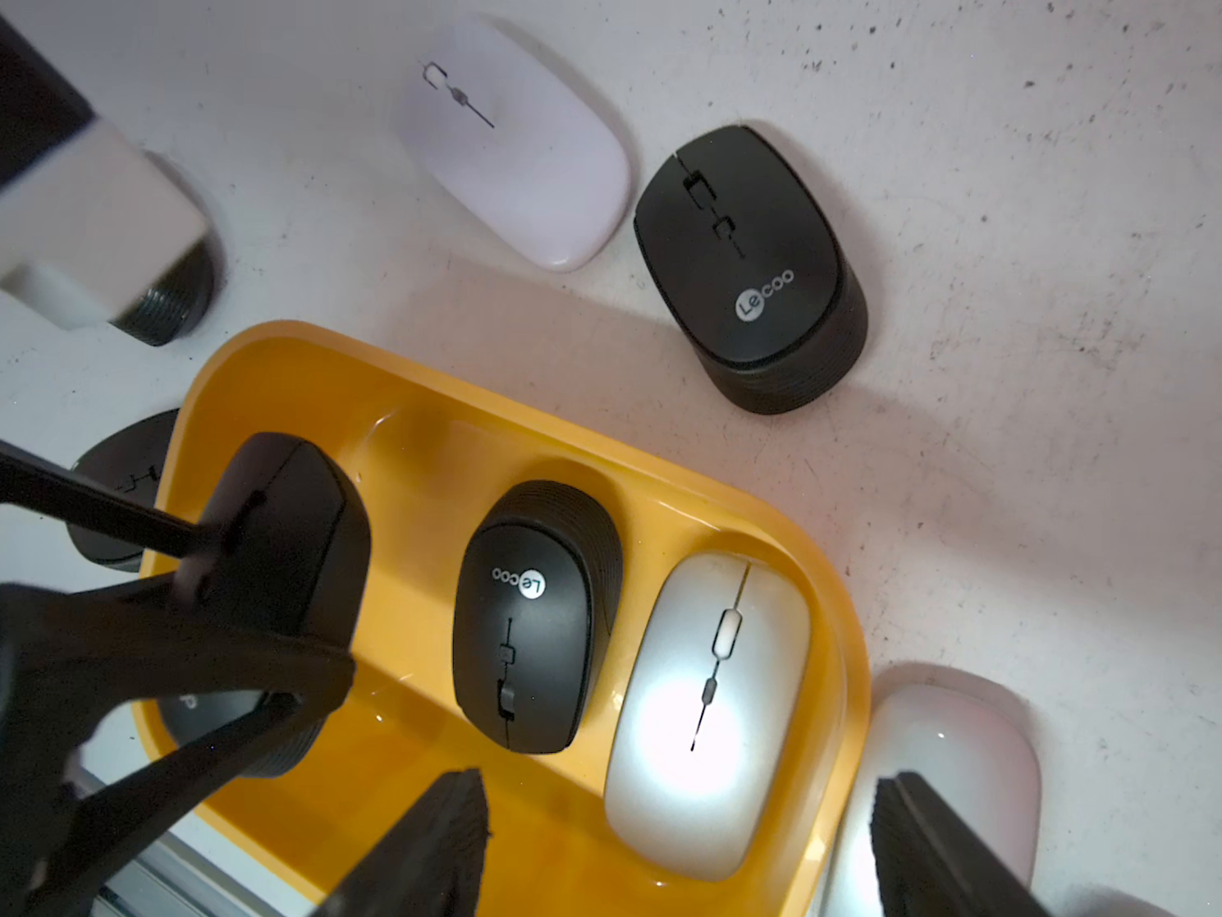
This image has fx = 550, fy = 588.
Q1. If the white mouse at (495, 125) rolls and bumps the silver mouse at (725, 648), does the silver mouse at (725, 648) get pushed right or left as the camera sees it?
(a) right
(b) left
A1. a

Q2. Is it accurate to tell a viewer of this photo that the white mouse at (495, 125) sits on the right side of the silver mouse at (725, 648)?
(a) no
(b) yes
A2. a

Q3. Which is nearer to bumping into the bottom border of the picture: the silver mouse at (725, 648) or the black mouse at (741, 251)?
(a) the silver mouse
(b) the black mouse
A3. a

